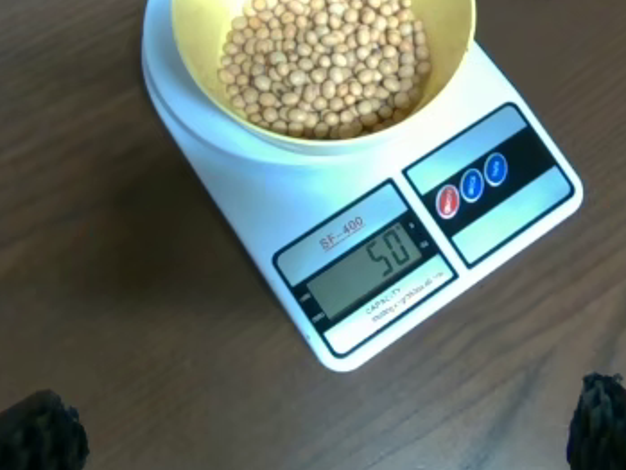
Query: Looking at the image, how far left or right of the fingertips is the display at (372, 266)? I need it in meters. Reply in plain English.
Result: The lateral move that lines the hand up with the display at (372, 266) is 0.021 meters right.
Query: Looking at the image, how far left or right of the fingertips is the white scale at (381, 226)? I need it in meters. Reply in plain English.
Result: The lateral move that lines the hand up with the white scale at (381, 226) is 0.025 meters right.
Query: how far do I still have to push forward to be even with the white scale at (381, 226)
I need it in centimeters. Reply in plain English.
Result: Along the tool axis, the white scale at (381, 226) sits beyond the tool tip by 16.9 centimeters.
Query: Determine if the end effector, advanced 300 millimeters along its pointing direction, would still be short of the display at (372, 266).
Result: No
